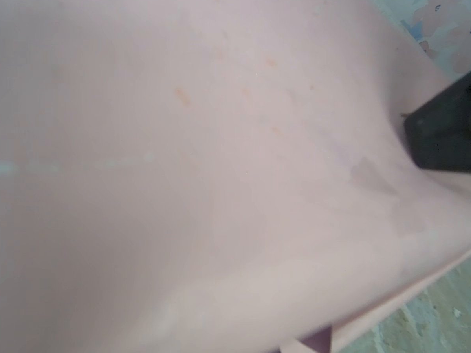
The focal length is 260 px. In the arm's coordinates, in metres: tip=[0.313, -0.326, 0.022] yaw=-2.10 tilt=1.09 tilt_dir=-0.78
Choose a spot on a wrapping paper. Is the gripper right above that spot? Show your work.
Wrapping paper: pixel (229, 68)
Where the gripper would land: (197, 317)
Gap right in the picture ≈ -0.026 m (measured parallel to the ground, though from here the point appears right of the landing spot)
Gap up in the picture ≈ 0.036 m
Picture right, in the arm's axes = (cos(yaw), sin(yaw)) = (cos(-2.10), sin(-2.10)) = (-0.505, -0.863)
Picture up, in the arm's axes = (-sin(yaw), cos(yaw)) = (0.863, -0.505)
Move = gap right × picture right + gap up × picture up = -0.026 × (-0.505, -0.863) + 0.036 × (0.863, -0.505) = (0.044, 0.004) m
Target = tip + move = (0.313, -0.326) + (0.044, 0.004) = (0.357, -0.322) m
Distance to move = √(0.044² + 0.004²) = 0.044 m
Lined up (within 0.02 m)? 0.044 ≥ 0.02, so no
